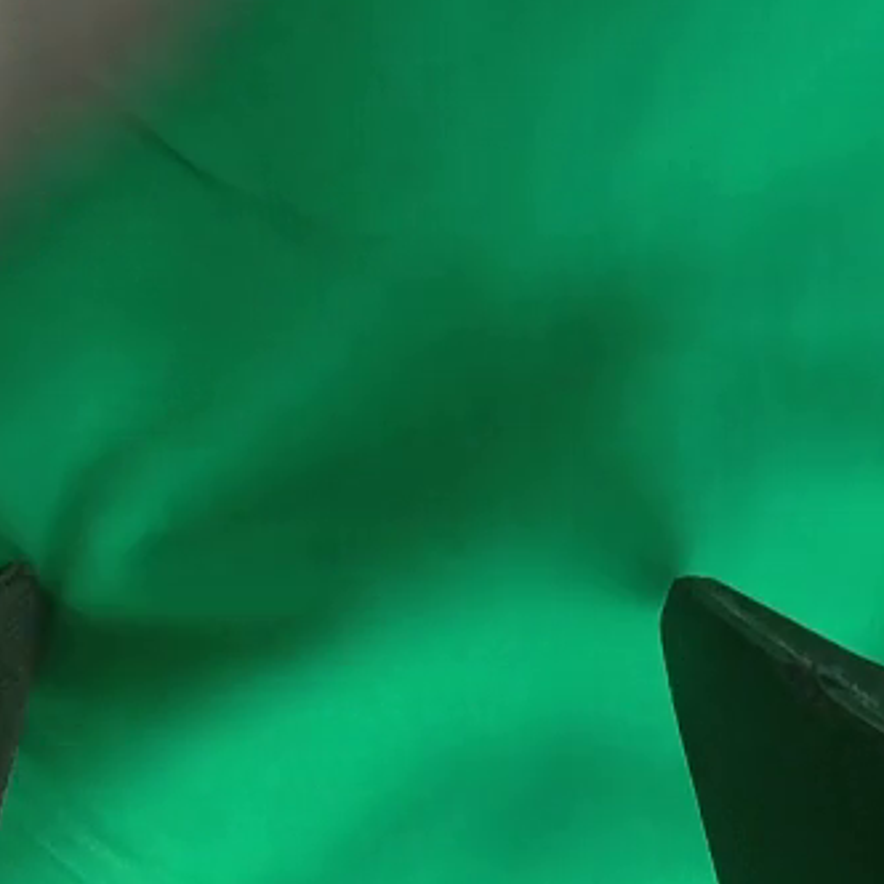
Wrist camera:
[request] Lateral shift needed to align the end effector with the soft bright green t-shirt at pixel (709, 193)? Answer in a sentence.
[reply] It's 4.9 cm to the right.
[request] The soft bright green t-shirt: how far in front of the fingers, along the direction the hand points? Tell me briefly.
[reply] Roughly 3.9 cm.
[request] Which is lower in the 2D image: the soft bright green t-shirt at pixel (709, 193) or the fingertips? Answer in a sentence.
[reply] In the 2D image, the fingertips appear lower than the soft bright green t-shirt at pixel (709, 193).
